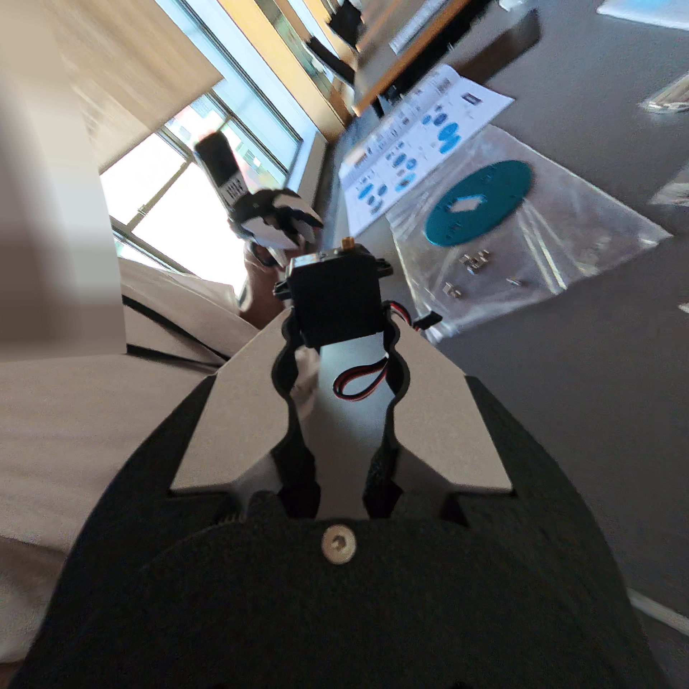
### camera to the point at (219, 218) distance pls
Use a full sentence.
From the lens, the point at (219, 218) is about 262.0 centimetres away.

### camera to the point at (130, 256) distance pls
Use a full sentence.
From the lens, the point at (130, 256) is about 188.3 centimetres away.

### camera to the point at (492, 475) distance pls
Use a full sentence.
From the lens, the point at (492, 475) is about 6.4 centimetres away.

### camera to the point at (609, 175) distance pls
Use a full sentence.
From the lens, the point at (609, 175) is about 23.6 centimetres away.

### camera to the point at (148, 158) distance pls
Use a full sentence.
From the lens, the point at (148, 158) is about 224.2 centimetres away.

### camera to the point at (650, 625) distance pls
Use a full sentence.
From the lens, the point at (650, 625) is about 12.1 centimetres away.

